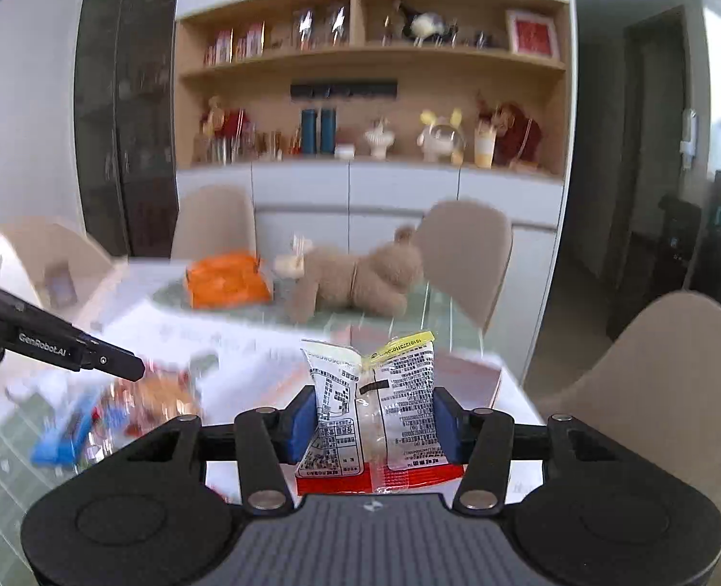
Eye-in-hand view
**Distance of the tan teddy bear near (359, 279) from the lens?
(a) 105 centimeters
(b) 58 centimeters**
b

**Tell me how far into the scene the snack packet near (398, 394) sits, measured from the camera.
(a) 23 centimeters
(b) 13 centimeters
(c) 74 centimeters
(d) 41 centimeters**
b

**Less than 71 centimeters from the camera: is that where the spot at pixel (249, 62) is?
(a) No
(b) Yes**
a

**camera to the orange bag near (227, 279) distance pls
(a) 62 centimeters
(b) 35 centimeters**
a

**How far back from the lens is the spot at pixel (498, 267)?
(a) 179 centimeters
(b) 84 centimeters**
b

**Find the depth of the spot at pixel (665, 346).
(a) 49 centimeters
(b) 209 centimeters
(c) 101 centimeters
(d) 23 centimeters**
a

**Depth to the spot at pixel (239, 46), please.
(a) 255 centimeters
(b) 72 centimeters
(c) 480 centimeters
(d) 136 centimeters**
d

**What is the true 3D distance from the orange bag near (227, 279) to the snack packet near (398, 394)?
(a) 56 centimeters
(b) 183 centimeters
(c) 123 centimeters
(d) 83 centimeters**
a

